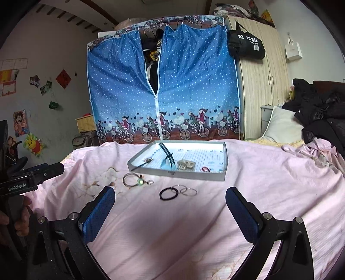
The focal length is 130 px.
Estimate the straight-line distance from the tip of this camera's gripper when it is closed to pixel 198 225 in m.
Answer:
0.161

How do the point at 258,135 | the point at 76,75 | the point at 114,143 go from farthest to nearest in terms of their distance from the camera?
the point at 76,75 → the point at 258,135 → the point at 114,143

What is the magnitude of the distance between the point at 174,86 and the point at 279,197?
1.116 metres

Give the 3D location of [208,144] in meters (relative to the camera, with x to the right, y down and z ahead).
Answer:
(0.171, -0.026, 0.581)

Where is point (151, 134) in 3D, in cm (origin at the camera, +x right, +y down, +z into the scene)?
(-18.4, -14.6, 124.7)

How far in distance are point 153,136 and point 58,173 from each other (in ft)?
3.688

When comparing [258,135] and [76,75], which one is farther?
[76,75]

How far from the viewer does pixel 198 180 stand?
38.3cm

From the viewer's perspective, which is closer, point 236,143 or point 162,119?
point 236,143

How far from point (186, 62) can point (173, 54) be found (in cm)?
14.0

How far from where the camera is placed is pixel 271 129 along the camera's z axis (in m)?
0.694

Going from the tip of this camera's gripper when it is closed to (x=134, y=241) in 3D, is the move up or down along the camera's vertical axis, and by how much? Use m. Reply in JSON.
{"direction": "down", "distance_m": 0.133}

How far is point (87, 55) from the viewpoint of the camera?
102.2cm

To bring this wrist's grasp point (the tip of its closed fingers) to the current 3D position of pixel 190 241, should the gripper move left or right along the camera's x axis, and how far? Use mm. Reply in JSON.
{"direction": "right", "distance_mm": 35}

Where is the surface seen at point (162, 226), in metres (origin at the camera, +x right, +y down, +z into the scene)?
(-0.016, 0.156, 0.236)

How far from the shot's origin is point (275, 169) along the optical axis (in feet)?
1.070

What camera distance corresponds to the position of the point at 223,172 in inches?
13.70

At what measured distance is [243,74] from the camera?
98.5cm

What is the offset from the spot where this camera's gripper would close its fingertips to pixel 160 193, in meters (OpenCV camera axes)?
(-0.026, 0.082, 0.219)

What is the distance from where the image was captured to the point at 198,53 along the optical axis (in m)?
0.936

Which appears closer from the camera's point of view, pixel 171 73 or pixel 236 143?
pixel 236 143

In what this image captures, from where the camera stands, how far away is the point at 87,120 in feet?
4.830

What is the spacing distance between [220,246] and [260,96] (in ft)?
4.517

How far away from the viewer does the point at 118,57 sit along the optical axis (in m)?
0.999

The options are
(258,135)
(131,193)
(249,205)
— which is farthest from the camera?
(258,135)

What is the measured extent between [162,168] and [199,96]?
2.801 feet

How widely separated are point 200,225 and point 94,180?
377mm
